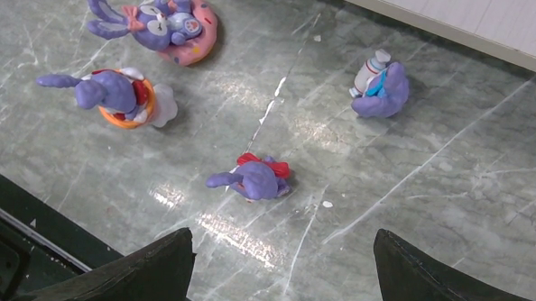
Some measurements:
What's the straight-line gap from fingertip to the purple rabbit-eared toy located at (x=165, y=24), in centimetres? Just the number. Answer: 23.4
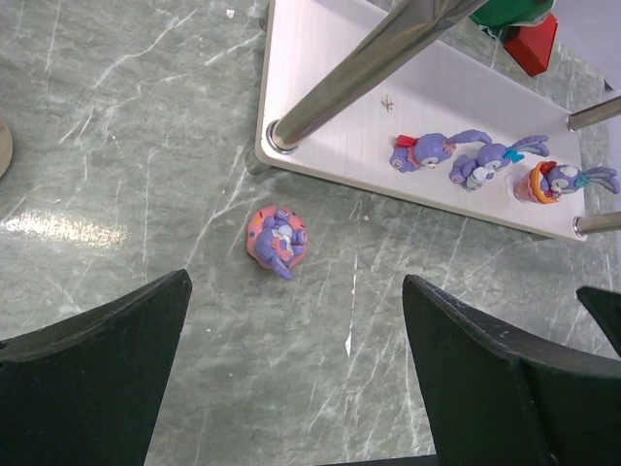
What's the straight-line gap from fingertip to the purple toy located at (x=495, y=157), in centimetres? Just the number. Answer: 31.4
